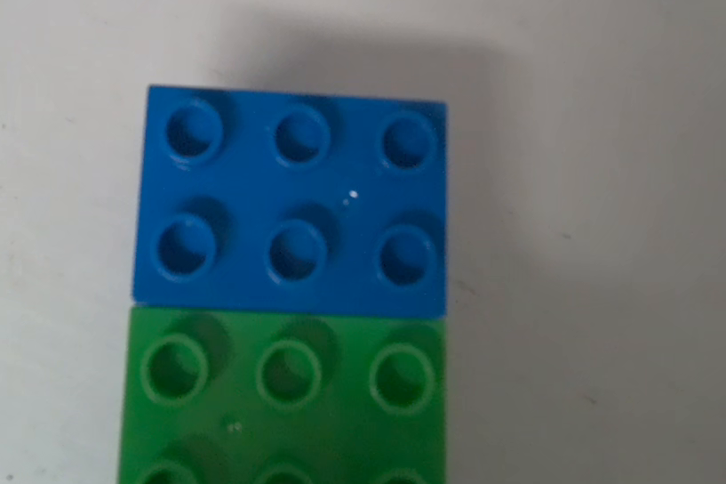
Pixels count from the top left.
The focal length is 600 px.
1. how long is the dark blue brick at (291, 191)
4.5 cm
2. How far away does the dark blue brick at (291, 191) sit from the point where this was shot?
8.8 cm
